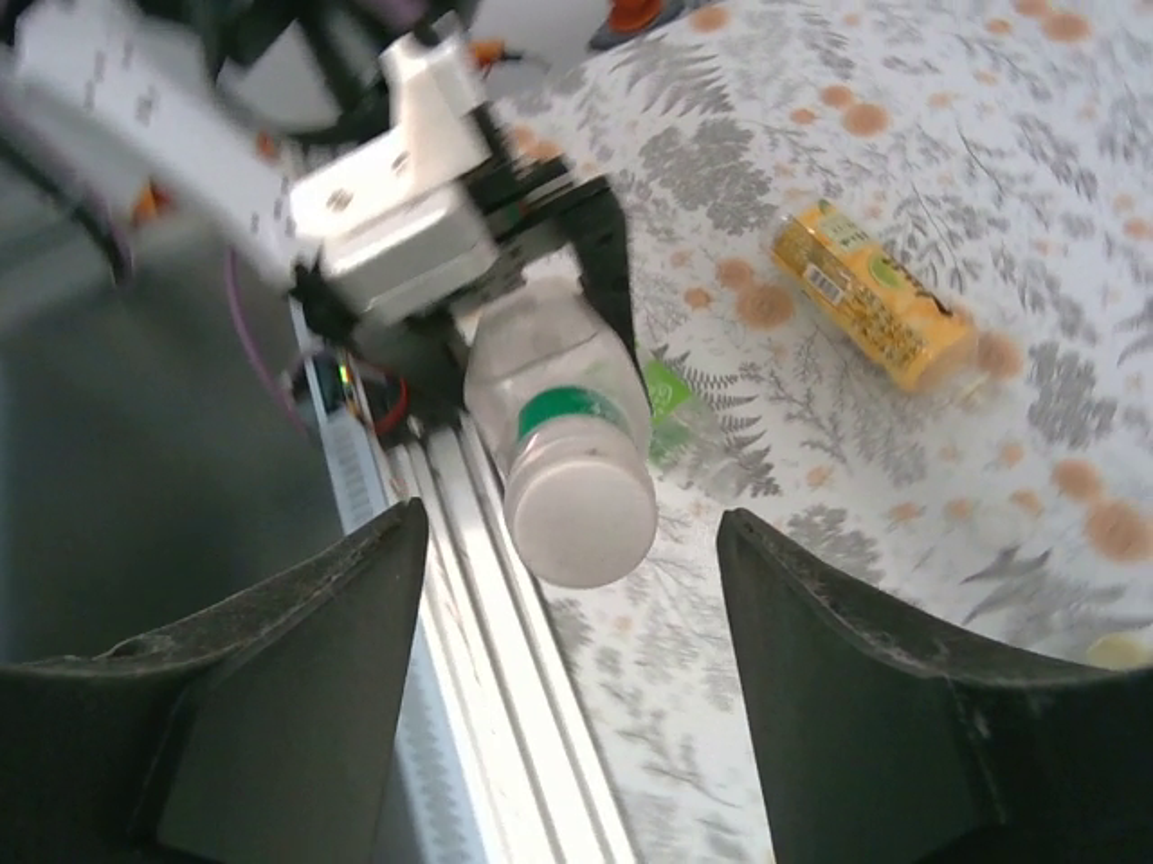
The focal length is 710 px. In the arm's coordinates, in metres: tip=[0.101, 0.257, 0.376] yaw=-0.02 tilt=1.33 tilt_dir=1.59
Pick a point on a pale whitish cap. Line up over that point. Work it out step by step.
Pale whitish cap: pixel (579, 499)
Where the gripper would land: (602, 569)
Gap right in the image ~ -0.003 m
Gap up in the image ~ 0.014 m
Image right, in the arm's axes = (cos(yaw), sin(yaw)) = (cos(-0.02), sin(-0.02)) = (1.000, -0.020)
Image up, in the arm's axes = (-sin(yaw), cos(yaw)) = (0.020, 1.000)
Move = gap right * image right + gap up * image up = -0.003 * (1.000, -0.020) + 0.014 * (0.020, 1.000) = (-0.003, 0.014) m
Goal = tip + move = (0.101, 0.257) + (-0.003, 0.014) = (0.098, 0.271) m
Distance to move = sqrt((-0.003)**2 + 0.014**2) = 0.014 m
Lined up to begin with (within 0.02 m)? 0.014 < 0.02, so yes
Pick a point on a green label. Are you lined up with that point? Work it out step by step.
Green label: pixel (553, 404)
Where the gripper would land: (602, 569)
Gap right in the image ~ -0.015 m
Gap up in the image ~ 0.053 m
Image right, in the arm's axes = (cos(yaw), sin(yaw)) = (cos(-0.02), sin(-0.02)) = (1.000, -0.020)
Image up, in the arm's axes = (-sin(yaw), cos(yaw)) = (0.020, 1.000)
Move = gap right * image right + gap up * image up = -0.015 * (1.000, -0.020) + 0.053 * (0.020, 1.000) = (-0.014, 0.053) m
Goal = tip + move = (0.101, 0.257) + (-0.014, 0.053) = (0.087, 0.310) m
Distance to move = sqrt((-0.014)**2 + 0.053**2) = 0.055 m
Lined up (within 0.02 m)? 0.055 >= 0.02, so no
